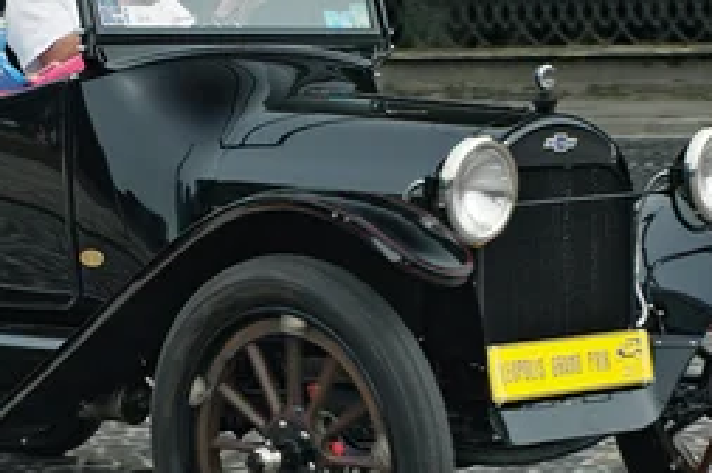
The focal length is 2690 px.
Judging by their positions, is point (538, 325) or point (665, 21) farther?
point (665, 21)

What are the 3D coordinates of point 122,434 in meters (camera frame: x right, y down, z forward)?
(-0.68, 0.58, 7.87)

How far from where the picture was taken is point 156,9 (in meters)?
6.30

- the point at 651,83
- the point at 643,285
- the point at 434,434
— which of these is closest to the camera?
the point at 434,434

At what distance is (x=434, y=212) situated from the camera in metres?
5.40

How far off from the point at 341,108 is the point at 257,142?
0.67 ft

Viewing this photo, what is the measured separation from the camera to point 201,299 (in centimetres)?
543

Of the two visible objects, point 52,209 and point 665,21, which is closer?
point 52,209

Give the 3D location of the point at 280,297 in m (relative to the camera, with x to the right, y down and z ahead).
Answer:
(-0.15, 0.12, 5.29)

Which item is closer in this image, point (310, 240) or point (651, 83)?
point (310, 240)

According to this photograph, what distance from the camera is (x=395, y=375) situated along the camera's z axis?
5124 millimetres

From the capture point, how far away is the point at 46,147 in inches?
242

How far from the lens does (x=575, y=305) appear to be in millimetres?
5788

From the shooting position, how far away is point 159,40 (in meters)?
6.26

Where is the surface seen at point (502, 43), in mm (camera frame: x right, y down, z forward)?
(1317, -1736, 24199)

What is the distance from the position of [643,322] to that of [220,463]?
107 centimetres

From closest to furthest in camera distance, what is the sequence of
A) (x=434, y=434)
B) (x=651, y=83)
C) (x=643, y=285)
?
(x=434, y=434) → (x=643, y=285) → (x=651, y=83)

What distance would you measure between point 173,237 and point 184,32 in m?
0.61

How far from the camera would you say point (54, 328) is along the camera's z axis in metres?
6.24

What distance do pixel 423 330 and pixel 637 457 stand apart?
2.91 feet

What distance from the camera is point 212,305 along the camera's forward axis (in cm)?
539

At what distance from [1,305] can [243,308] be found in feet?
3.91

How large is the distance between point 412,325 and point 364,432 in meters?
0.41
